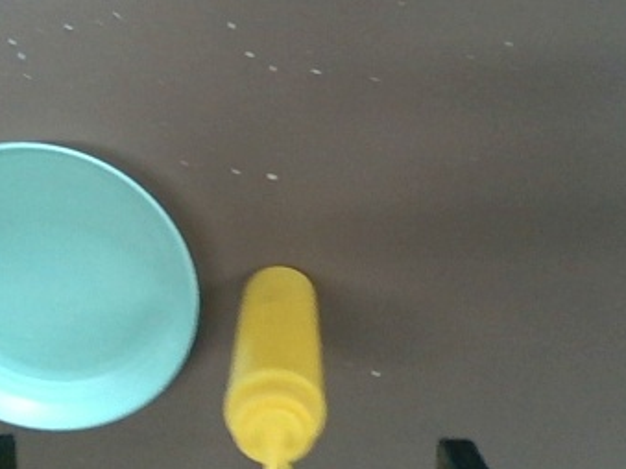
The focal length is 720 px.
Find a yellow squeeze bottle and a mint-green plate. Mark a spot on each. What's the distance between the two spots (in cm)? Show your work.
Yellow squeeze bottle: pixel (274, 403), depth: about 33.5 cm
Mint-green plate: pixel (41, 288), depth: about 47.1 cm
Gap across the image: about 15.9 cm
Depth gap = 47.1 - 33.5 = 13.6 cm
Distance = sqrt(gap across the image^2 + depth gap^2) = sqrt(15.9^2 + 13.6^2) = 20.9 cm
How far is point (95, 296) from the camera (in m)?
0.472
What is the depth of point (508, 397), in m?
0.497
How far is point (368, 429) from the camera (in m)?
0.507
